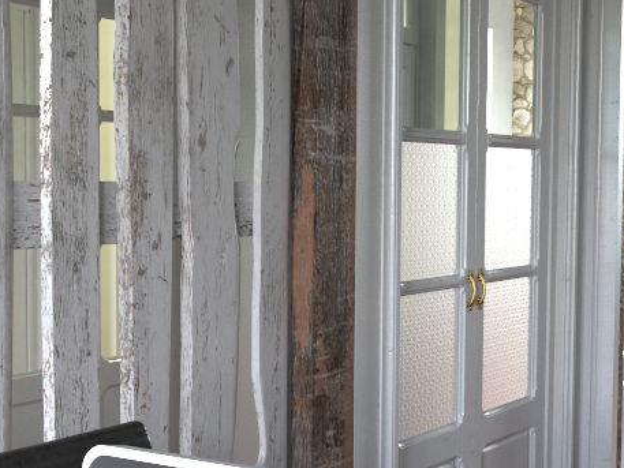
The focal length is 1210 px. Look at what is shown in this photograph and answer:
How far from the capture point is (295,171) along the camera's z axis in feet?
9.14

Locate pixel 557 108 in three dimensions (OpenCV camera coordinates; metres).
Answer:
(0.81, -0.42, 3.95)

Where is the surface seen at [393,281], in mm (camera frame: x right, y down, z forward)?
(206, 120, 3020)

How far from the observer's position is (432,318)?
3.36 metres

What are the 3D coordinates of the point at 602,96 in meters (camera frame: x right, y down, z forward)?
(0.98, -0.47, 4.02)

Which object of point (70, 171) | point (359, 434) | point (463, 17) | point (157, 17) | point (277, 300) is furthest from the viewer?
point (463, 17)

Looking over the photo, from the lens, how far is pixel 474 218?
3.51m

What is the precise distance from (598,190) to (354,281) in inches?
56.8

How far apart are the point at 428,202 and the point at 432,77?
0.34m

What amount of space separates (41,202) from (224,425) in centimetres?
69

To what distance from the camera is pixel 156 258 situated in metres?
2.41

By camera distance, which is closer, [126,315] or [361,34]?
[126,315]

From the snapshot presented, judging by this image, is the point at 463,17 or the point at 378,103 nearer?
the point at 378,103

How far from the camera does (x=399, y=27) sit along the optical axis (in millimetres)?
2996

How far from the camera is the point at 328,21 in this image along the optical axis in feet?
9.14

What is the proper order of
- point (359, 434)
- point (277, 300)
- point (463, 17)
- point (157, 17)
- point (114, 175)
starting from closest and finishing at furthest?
point (157, 17) → point (277, 300) → point (359, 434) → point (463, 17) → point (114, 175)

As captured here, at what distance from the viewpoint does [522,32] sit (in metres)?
3.77

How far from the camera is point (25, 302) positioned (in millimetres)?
5253

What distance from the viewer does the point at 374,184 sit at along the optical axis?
117 inches

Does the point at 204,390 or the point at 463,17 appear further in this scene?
the point at 463,17

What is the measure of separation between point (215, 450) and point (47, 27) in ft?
3.11

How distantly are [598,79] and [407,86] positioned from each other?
109 centimetres

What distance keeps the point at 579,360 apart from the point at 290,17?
1896 mm
